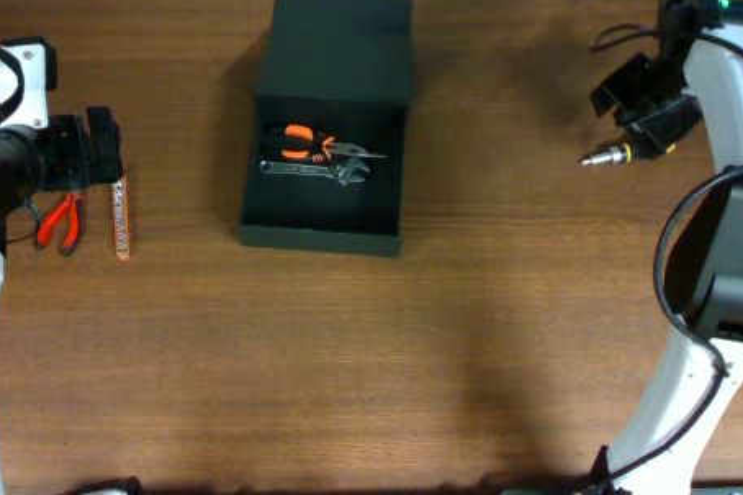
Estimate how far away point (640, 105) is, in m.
0.813
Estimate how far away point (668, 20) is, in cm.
69.5
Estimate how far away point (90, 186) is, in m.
0.653
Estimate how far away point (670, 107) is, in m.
0.788
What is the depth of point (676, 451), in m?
0.635
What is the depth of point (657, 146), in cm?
84.2
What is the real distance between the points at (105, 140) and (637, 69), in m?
0.587
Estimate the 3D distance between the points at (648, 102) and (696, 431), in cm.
34.7
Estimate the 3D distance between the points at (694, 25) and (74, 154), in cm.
55.8
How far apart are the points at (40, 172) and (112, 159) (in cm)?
7.0
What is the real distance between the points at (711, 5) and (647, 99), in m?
0.149
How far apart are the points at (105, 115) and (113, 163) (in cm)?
4.2
